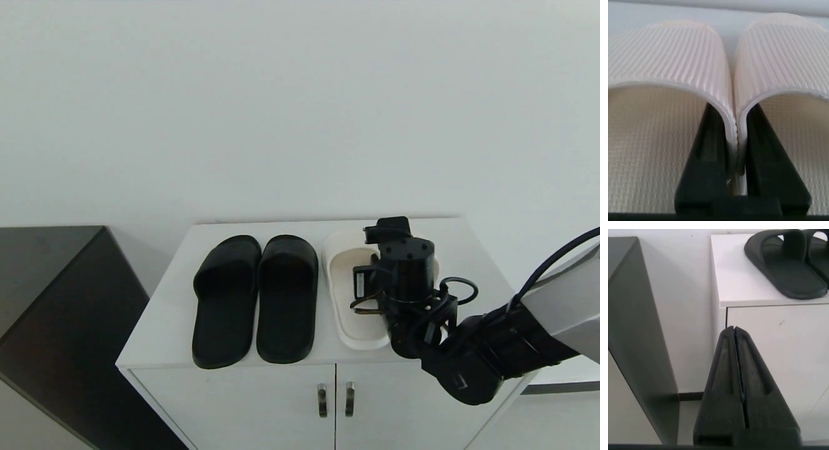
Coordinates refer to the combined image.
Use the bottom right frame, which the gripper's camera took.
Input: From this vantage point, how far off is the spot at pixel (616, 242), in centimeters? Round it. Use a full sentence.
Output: Seen from the camera, the spot at pixel (616, 242) lies at a depth of 37 centimeters.
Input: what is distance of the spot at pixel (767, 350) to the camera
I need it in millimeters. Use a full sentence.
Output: The z-distance from the camera to the spot at pixel (767, 350) is 306 millimeters.
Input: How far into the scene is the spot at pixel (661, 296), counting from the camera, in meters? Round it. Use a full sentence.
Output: The z-distance from the camera to the spot at pixel (661, 296) is 0.50 meters.
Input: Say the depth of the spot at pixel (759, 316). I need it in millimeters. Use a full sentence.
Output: The spot at pixel (759, 316) is at a depth of 258 millimeters.
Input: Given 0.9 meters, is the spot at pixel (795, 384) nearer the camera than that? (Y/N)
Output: Y
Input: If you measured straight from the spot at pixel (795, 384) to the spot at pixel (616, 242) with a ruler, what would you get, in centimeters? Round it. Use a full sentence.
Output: The Euclidean distance from the spot at pixel (795, 384) to the spot at pixel (616, 242) measures 43 centimeters.
